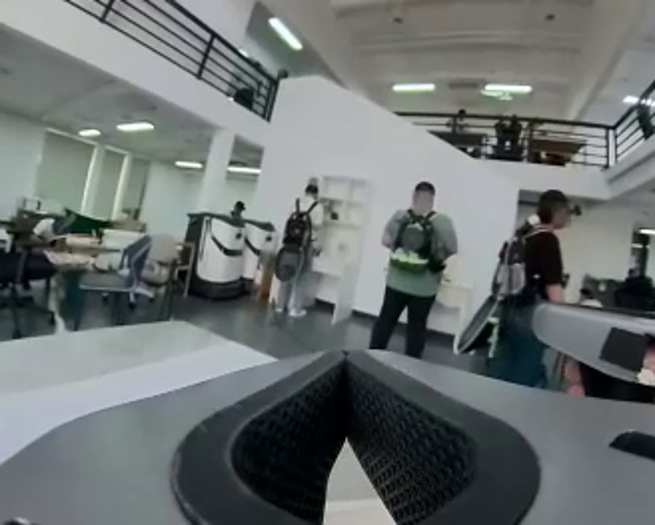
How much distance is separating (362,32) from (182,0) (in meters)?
4.625

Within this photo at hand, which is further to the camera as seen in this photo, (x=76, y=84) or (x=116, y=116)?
(x=116, y=116)

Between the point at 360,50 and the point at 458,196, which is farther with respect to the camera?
the point at 360,50

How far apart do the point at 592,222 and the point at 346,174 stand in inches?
185.66

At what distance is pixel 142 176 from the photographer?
706.4 centimetres

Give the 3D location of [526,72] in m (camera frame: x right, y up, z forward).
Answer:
(5.045, 4.568, 5.742)

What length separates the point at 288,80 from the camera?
4539mm

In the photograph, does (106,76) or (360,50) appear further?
(360,50)

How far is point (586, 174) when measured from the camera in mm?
3915

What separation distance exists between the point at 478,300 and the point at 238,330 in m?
2.802

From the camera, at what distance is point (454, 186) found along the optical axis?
11.857ft

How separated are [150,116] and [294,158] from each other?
2.582 metres

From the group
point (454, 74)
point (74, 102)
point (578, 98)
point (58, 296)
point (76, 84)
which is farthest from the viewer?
point (454, 74)

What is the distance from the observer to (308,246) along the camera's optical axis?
12.813 feet

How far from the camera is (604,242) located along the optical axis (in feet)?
14.582

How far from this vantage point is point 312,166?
435.9 cm

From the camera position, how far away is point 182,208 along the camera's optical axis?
7896 millimetres

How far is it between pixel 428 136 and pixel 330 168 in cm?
147.1

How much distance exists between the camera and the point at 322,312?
164.54 inches

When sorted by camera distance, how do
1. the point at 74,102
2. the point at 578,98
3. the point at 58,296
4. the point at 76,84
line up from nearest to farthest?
the point at 58,296 < the point at 76,84 < the point at 74,102 < the point at 578,98

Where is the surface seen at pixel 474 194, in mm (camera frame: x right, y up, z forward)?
(1866, 816, 3521)

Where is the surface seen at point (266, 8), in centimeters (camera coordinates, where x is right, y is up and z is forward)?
(-125.8, 492.4, 458.7)

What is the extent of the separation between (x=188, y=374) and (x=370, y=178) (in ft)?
12.220
